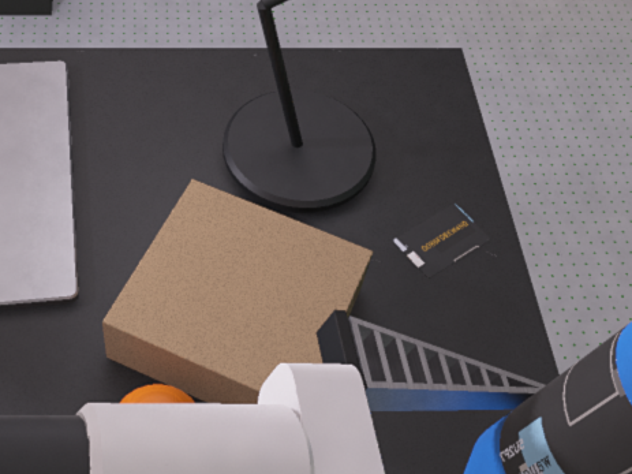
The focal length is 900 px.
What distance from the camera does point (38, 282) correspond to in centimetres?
81.6

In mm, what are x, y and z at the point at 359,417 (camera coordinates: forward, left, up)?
(339, -16, -67)

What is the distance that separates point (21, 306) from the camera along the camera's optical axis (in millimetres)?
808

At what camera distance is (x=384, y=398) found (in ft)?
1.215

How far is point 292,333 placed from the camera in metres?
0.762

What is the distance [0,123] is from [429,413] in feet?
1.708

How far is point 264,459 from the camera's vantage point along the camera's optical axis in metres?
0.306

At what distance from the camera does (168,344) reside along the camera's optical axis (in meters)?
0.739

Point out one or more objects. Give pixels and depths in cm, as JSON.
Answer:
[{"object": "box", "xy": [230, 297], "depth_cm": 77.4}]

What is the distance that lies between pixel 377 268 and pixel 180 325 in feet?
0.745

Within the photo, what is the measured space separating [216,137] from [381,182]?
18.2 cm

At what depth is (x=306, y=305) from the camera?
2.558 feet

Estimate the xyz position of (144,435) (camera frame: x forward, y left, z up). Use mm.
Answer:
(293, 57, -65)

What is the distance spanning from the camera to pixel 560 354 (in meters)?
1.832
